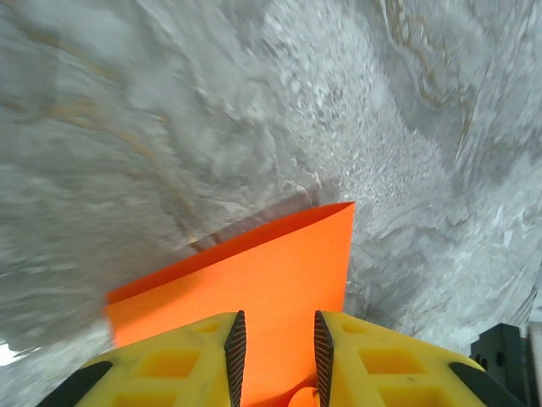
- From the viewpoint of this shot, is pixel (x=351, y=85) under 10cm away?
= No
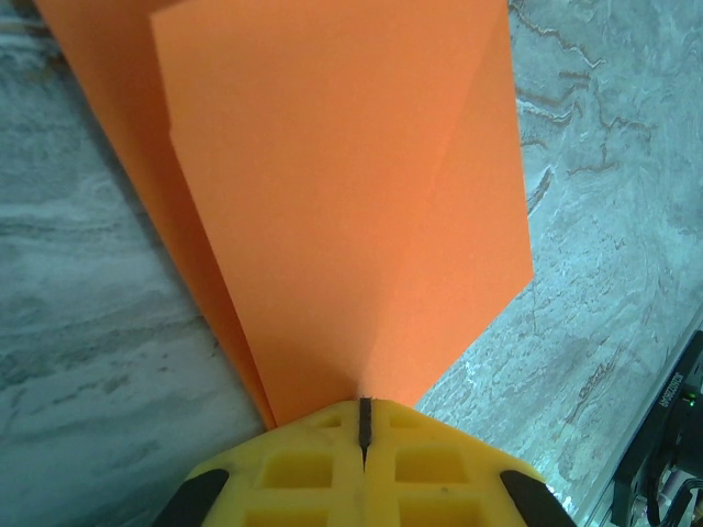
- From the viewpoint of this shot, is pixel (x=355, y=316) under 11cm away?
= Yes
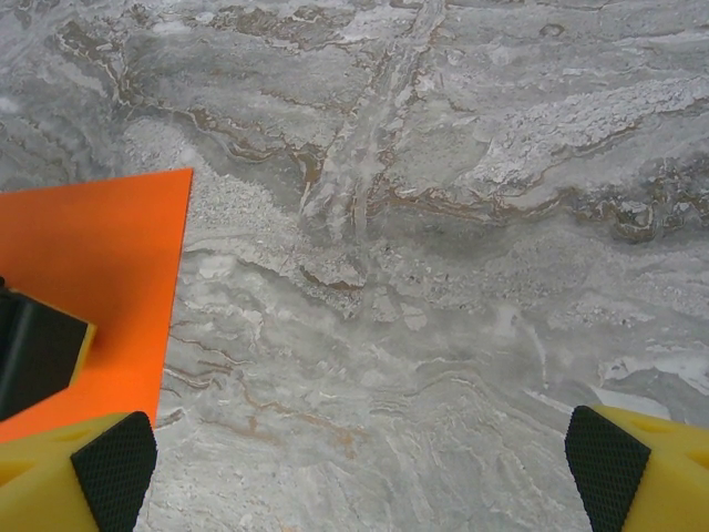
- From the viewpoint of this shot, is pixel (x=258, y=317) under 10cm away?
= No
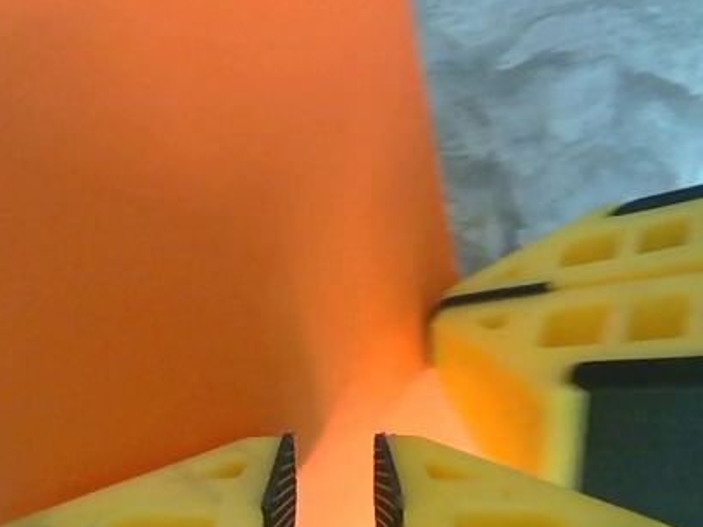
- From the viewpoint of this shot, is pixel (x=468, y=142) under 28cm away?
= Yes
